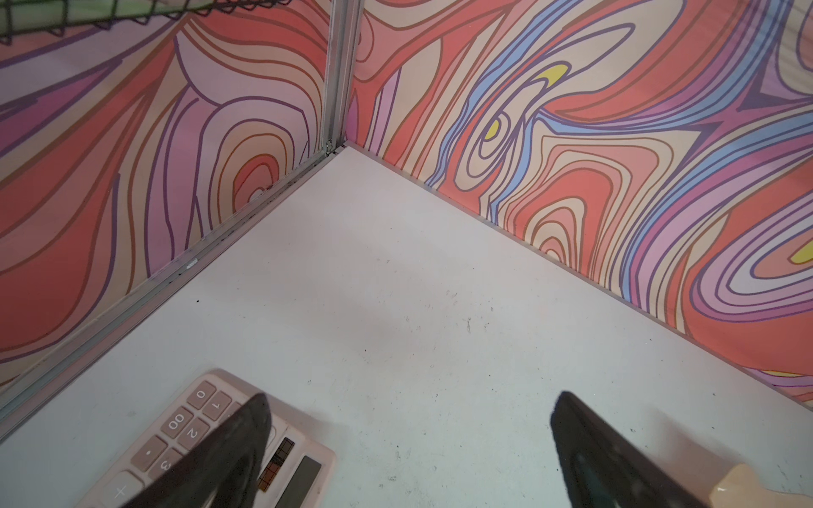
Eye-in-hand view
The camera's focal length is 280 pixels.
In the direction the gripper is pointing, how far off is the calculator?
Approximately 71mm

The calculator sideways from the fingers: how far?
86mm left

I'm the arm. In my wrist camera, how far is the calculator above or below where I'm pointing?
153mm down

